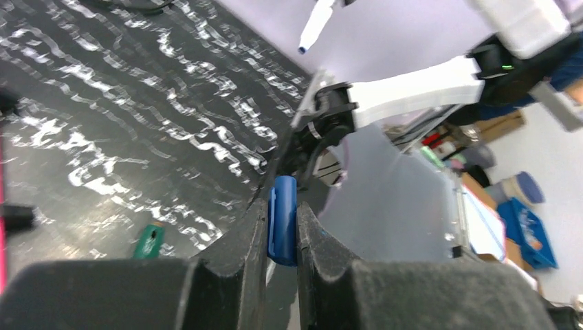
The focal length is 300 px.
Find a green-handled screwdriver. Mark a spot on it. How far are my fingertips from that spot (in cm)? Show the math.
Where the fingertips would meet: at (281, 203), depth ≈ 14.9 cm
Green-handled screwdriver: at (150, 240), depth ≈ 34.3 cm
Ahead = object depth − fingertip depth = 34.3 − 14.9 = 19.4 cm
Right of the fingertips ≈ -15.4 cm
Down from the fingertips ≈ 6.7 cm
Total distance = √(ahead² + right² + down²) = √(19.4² + (-15.4)² + 6.7²) = 25.7 cm
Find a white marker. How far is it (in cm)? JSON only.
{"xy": [316, 24], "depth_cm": 15.8}
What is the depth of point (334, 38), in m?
0.72
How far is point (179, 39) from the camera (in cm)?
56.2
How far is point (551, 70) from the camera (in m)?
0.42
